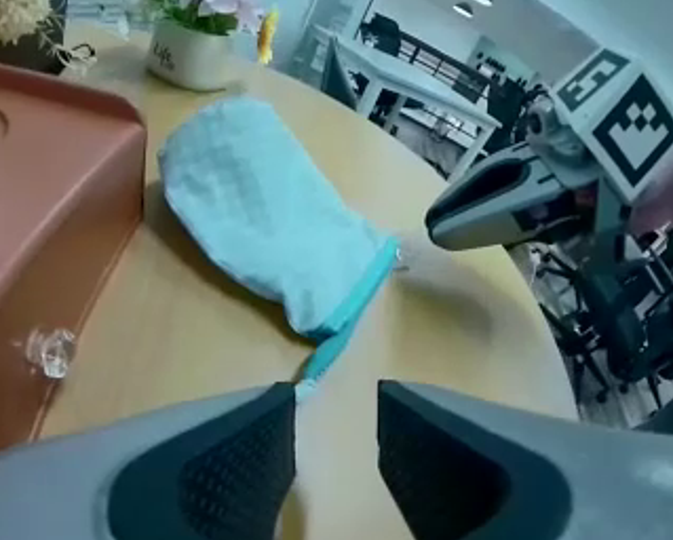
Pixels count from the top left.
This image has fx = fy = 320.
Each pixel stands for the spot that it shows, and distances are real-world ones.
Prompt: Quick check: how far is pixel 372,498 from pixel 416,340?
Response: Roughly 112 mm.

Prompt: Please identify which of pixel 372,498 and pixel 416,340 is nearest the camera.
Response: pixel 372,498

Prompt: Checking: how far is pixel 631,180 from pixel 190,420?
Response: Around 239 mm, point to point.

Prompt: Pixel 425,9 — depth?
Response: About 4200 mm from the camera.

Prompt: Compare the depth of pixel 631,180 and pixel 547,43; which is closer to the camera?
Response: It's pixel 631,180.

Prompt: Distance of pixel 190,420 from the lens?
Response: That's 70 mm.

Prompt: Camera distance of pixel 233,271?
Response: I'd estimate 189 mm.

